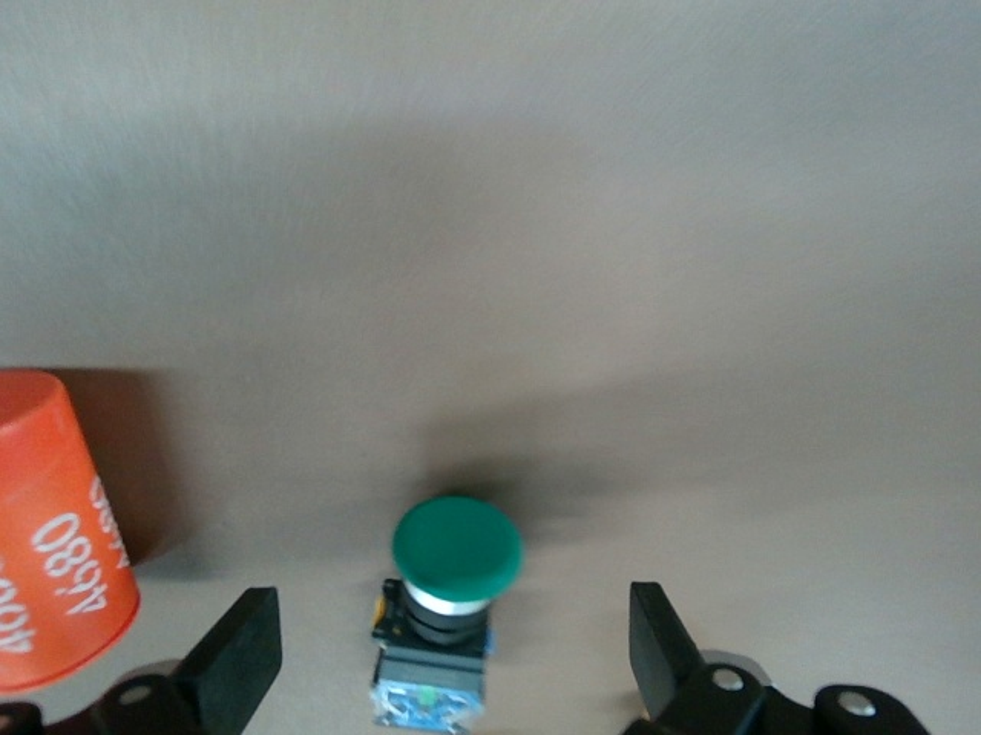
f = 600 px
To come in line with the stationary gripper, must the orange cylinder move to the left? Nope
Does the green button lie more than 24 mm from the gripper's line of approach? Nope
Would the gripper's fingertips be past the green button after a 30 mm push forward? Yep
